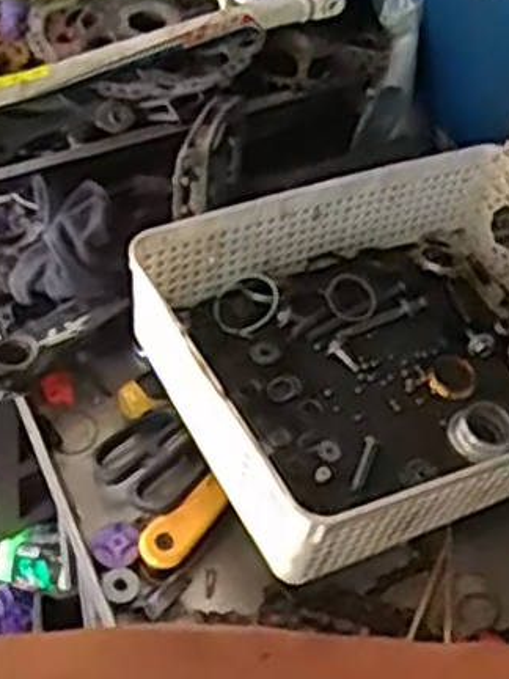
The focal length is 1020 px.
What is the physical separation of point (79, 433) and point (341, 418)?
0.191 metres

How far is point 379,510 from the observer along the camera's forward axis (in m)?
0.573

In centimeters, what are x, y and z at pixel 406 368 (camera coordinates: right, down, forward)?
(10.8, 2.0, 73.1)

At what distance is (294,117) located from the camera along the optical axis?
0.869 m

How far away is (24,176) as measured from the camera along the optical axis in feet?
2.500

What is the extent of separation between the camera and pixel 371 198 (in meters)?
0.769

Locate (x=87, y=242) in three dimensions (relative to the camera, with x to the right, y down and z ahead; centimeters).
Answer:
(-11.9, -6.9, 72.1)

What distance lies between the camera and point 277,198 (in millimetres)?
721

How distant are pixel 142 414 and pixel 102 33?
337mm

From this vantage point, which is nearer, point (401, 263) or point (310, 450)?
point (310, 450)

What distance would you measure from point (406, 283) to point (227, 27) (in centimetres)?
25.7

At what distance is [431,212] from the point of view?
0.808 m

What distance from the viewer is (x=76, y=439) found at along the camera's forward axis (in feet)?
2.427

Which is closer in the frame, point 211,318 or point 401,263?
point 211,318

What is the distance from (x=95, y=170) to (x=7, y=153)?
0.222ft

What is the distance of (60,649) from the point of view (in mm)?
328

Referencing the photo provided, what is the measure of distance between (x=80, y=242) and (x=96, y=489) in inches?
6.83

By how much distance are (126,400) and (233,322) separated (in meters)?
0.094

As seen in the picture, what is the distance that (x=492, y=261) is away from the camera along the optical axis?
0.775 m

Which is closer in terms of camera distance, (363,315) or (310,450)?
(310,450)

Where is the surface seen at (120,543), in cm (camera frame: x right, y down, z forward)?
(-8.7, 13.1, 66.5)
